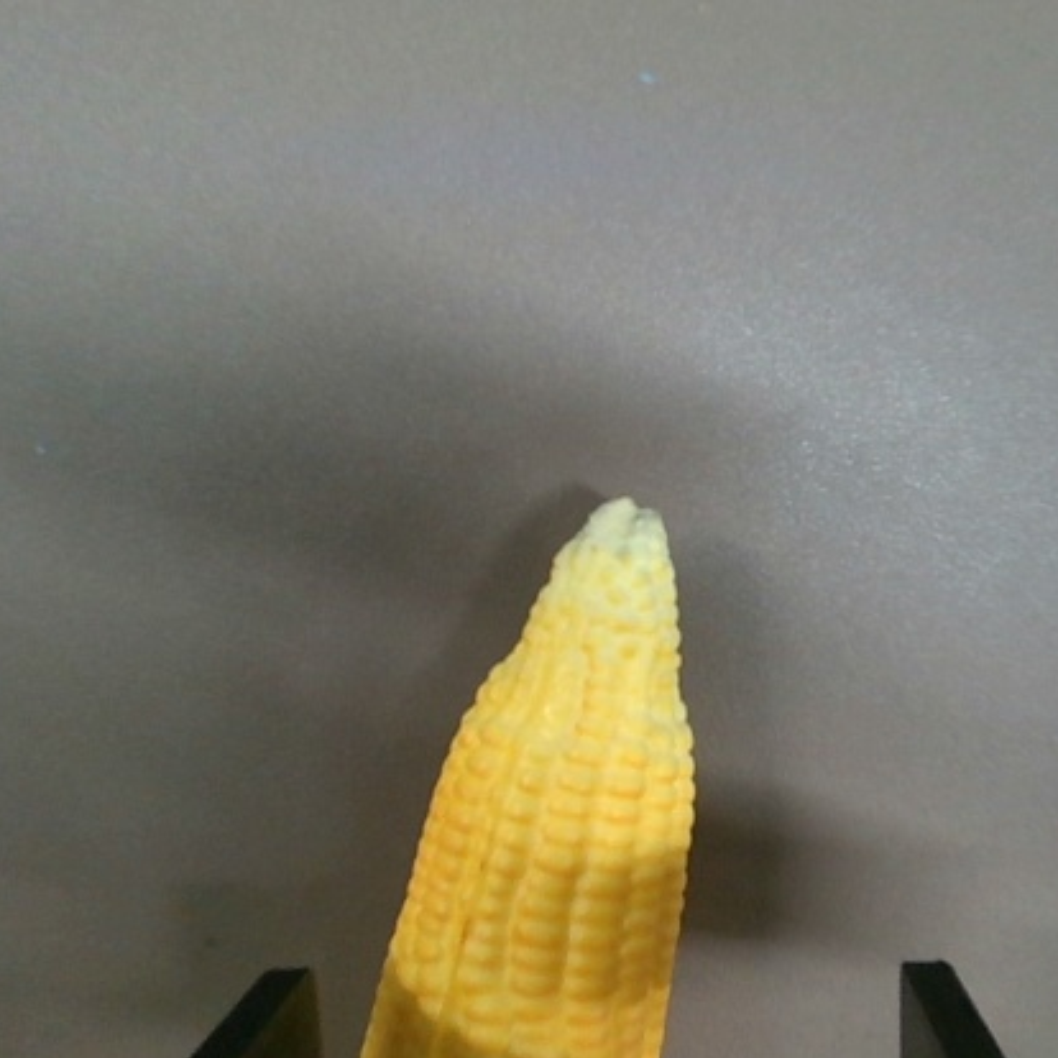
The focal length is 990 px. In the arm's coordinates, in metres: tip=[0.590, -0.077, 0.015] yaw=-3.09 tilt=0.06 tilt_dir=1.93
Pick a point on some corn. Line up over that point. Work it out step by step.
Corn: pixel (537, 893)
Spot straight below the gripper: (613, 977)
Error right in the picture ≈ -0.009 m
Error up in the picture ≈ 0.027 m
Picture right, in the arm's axes = (cos(yaw), sin(yaw)) = (cos(-3.09), sin(-3.09)) = (-0.999, -0.052)
Picture up, in the arm's axes = (-sin(yaw), cos(yaw)) = (0.052, -0.999)
Move = error right × picture right + error up × picture up = -0.009 × (-0.999, -0.052) + 0.027 × (0.052, -0.999) = (0.010, -0.027) m
Goal = tip + move = (0.590, -0.077) + (0.010, -0.027) = (0.600, -0.104) m
Length of the move = √(0.010² + (-0.027)²) = 0.029 m
Already lined up (within 0.02 m)? 0.029 ≥ 0.02, so no
